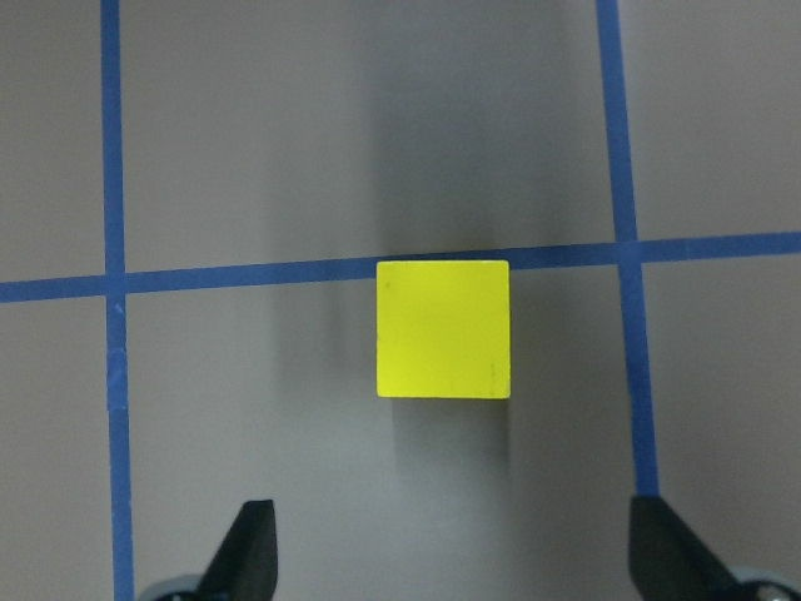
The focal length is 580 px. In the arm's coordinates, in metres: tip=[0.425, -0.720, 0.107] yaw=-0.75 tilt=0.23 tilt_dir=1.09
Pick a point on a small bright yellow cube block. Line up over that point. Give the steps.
Small bright yellow cube block: pixel (443, 309)
Going straight down, the gripper lands at: (448, 454)
Error right in the picture ≈ -0.001 m
Error up in the picture ≈ 0.061 m
Picture right, in the arm's axes = (cos(yaw), sin(yaw)) = (cos(-0.75), sin(-0.75)) = (0.732, -0.682)
Picture up, in the arm's axes = (-sin(yaw), cos(yaw)) = (0.682, 0.732)
Move = error right × picture right + error up × picture up = -0.001 × (0.732, -0.682) + 0.061 × (0.682, 0.732) = (0.041, 0.045) m
Goal = tip + move = (0.425, -0.720) + (0.041, 0.045) = (0.466, -0.675) m
Distance to move = √(0.041² + 0.045²) = 0.061 m
Lined up to begin with (within 0.02 m)? 0.061 ≥ 0.02, so no
